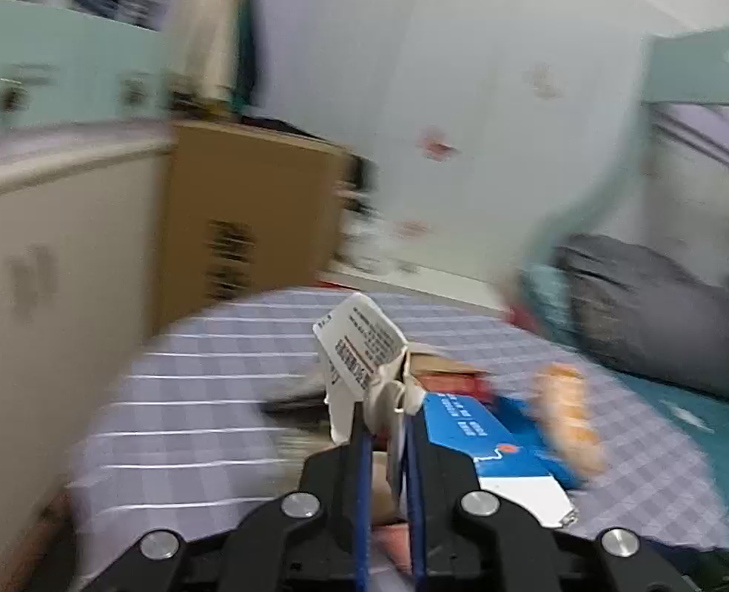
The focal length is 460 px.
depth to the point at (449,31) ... 1523 mm.
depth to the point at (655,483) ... 346 mm.
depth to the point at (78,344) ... 879 mm.
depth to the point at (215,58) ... 1135 mm.
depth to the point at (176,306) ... 1215 mm.
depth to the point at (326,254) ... 1239 mm.
